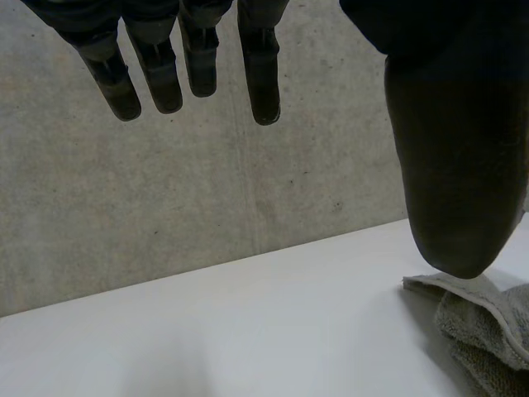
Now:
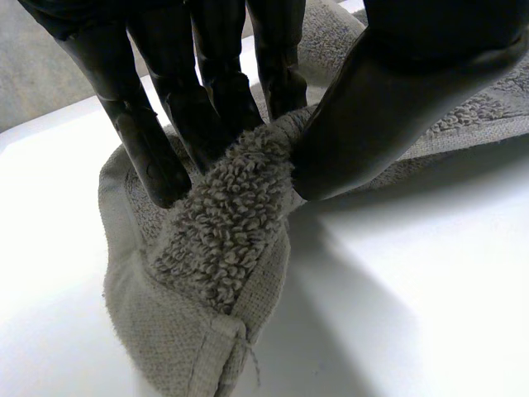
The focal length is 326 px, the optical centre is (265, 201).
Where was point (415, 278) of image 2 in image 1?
out of view
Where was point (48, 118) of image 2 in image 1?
[30, 322]
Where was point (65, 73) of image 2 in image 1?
[66, 275]
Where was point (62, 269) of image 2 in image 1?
out of view
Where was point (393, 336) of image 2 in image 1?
out of view
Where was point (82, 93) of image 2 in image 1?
[75, 293]
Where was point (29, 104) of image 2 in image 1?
[21, 299]
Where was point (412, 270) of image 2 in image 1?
out of view
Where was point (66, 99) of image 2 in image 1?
[58, 297]
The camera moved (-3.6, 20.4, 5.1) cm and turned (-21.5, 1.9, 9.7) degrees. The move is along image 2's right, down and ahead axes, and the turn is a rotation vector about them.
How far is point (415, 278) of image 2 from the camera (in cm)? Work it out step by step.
Match in image 1: out of view, so can't triangulate
Depth ≈ 18.6 cm
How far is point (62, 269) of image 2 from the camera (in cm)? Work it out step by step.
Match in image 1: out of view, so can't triangulate
Depth ≈ 26.8 cm
